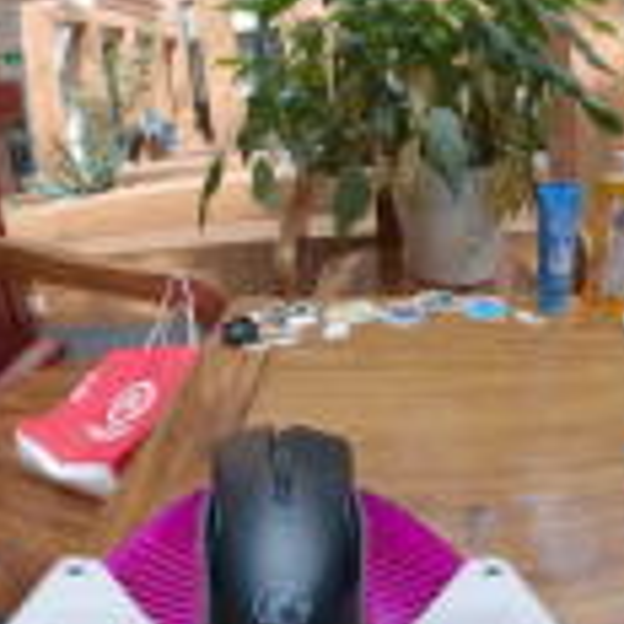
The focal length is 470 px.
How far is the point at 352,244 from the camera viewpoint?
145.0 cm

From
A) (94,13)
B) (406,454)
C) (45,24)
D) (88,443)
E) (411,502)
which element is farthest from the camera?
(94,13)

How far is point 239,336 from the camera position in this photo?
0.532m

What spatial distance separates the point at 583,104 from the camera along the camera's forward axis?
671 mm

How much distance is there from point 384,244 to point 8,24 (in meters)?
6.589

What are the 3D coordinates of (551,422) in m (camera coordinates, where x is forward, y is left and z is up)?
(0.364, -0.210, -0.094)

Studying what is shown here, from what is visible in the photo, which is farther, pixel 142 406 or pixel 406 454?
pixel 142 406

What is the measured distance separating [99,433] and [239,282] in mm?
1127

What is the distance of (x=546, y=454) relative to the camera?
1.087 feet

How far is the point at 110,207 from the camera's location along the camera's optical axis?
2.099m

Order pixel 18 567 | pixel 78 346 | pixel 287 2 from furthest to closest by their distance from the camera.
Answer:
pixel 78 346 > pixel 287 2 > pixel 18 567

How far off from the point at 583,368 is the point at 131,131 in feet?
21.047

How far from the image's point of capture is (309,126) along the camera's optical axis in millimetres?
1031

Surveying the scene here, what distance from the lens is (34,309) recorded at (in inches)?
74.65

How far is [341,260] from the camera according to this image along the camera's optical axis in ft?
4.177

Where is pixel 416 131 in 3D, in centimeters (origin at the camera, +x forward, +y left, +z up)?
(83.7, -20.3, 34.2)

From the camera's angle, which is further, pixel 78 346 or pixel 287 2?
pixel 78 346

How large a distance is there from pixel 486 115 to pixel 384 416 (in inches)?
28.47

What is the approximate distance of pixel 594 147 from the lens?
1371 millimetres

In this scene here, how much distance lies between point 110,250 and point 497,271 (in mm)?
1474

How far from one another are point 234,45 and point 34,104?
2.507 meters

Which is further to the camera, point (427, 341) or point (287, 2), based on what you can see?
point (287, 2)

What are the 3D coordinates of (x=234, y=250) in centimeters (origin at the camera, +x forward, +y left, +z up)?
(165.2, 27.5, 22.2)
